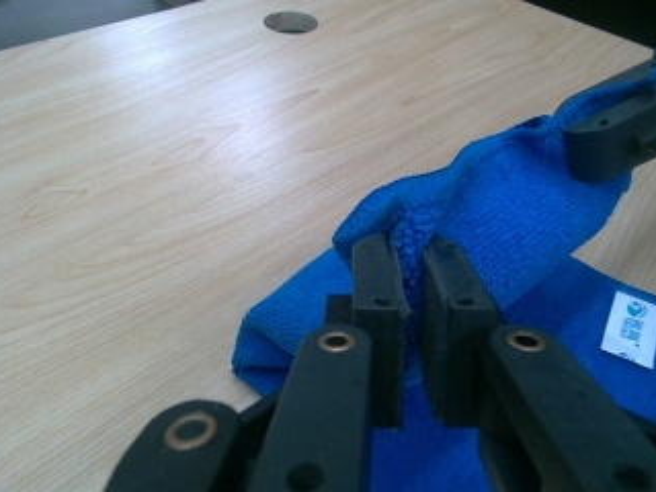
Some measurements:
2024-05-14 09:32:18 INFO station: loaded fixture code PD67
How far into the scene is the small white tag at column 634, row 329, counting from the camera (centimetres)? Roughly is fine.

19 cm or so.

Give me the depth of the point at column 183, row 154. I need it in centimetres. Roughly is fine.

Maybe 27 cm.

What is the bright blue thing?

A cloth or towel

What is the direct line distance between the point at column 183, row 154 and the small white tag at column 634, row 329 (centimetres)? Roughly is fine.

approx 26 cm

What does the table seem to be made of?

Light wood or wood laminate

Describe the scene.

Black gripper fingers are pinching a folded blue cloth above a light wood-grain table. Another dark gripper part holds the cloth at the right, where a white tag is also visible. A round hole can be seen near the far side of the table.

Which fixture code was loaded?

The fixture code loaded was PD67.

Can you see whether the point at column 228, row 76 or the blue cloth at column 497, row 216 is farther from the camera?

Probably the point at column 228, row 76.

